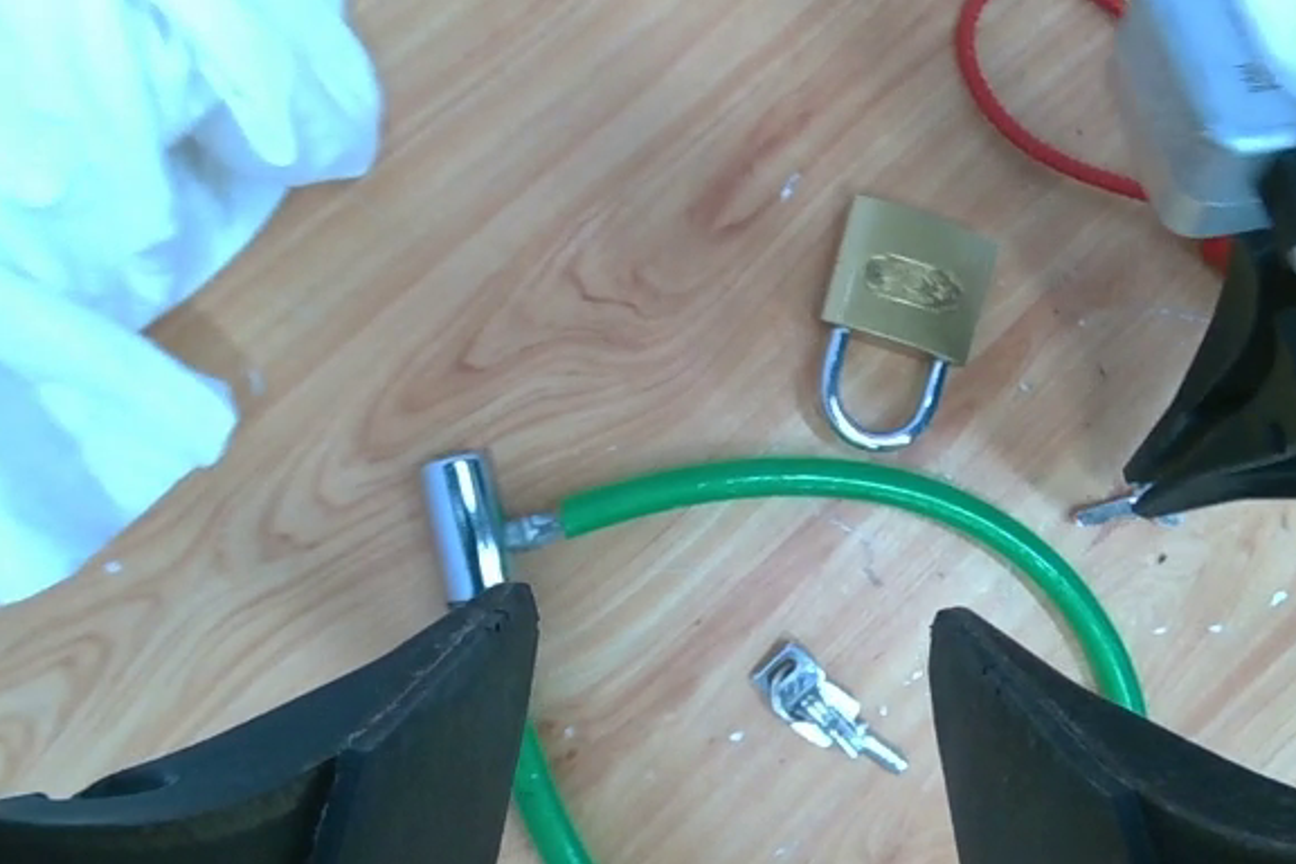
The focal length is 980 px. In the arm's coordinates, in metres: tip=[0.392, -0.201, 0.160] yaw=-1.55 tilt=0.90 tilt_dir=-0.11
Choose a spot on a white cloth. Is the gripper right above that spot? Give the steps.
White cloth: pixel (52, 113)
Spot straight below the gripper: (654, 562)
Error right in the picture: about -0.131 m
Error up in the picture: about 0.094 m
Picture right, in the arm's axes = (cos(yaw), sin(yaw)) = (cos(-1.55), sin(-1.55)) = (0.021, -1.000)
Picture up, in the arm's axes = (-sin(yaw), cos(yaw)) = (1.000, 0.021)
Move = error right * picture right + error up * picture up = -0.131 * (0.021, -1.000) + 0.094 * (1.000, 0.021) = (0.091, 0.133) m
New position = tip + move = (0.392, -0.201) + (0.091, 0.133) = (0.483, -0.068) m
Distance to move = sqrt(0.091^2 + 0.133^2) = 0.161 m
Lined up (within 0.02 m)? 0.161 >= 0.02, so no
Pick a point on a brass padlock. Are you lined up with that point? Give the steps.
Brass padlock: pixel (912, 273)
Spot straight below the gripper: (654, 562)
Error right in the picture: about 0.073 m
Error up in the picture: about 0.087 m
Picture right, in the arm's axes = (cos(yaw), sin(yaw)) = (cos(-1.55), sin(-1.55)) = (0.021, -1.000)
Picture up, in the arm's axes = (-sin(yaw), cos(yaw)) = (1.000, 0.021)
Move = error right * picture right + error up * picture up = 0.073 * (0.021, -1.000) + 0.087 * (1.000, 0.021) = (0.089, -0.071) m
New position = tip + move = (0.392, -0.201) + (0.089, -0.071) = (0.481, -0.272) m
Distance to move = sqrt(0.089^2 + (-0.071)^2) = 0.114 m
Lined up (within 0.02 m)? 0.114 >= 0.02, so no
